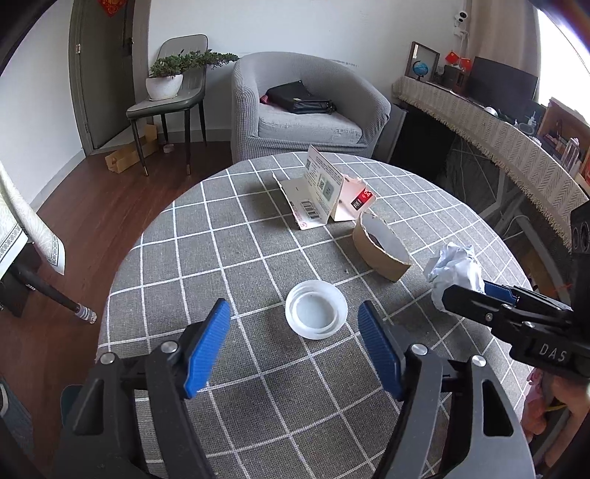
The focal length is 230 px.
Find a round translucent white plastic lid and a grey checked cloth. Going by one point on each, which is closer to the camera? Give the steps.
Round translucent white plastic lid: at (316, 308), depth: about 14.6 cm
Grey checked cloth: at (285, 406), depth: about 10.4 cm
Compare the depths: 10.4 < 14.6
Closer: grey checked cloth
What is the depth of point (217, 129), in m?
1.371
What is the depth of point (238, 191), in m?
0.226
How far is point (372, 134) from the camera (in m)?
0.936
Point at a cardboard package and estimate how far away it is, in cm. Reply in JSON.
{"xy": [120, 160], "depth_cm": 108.8}
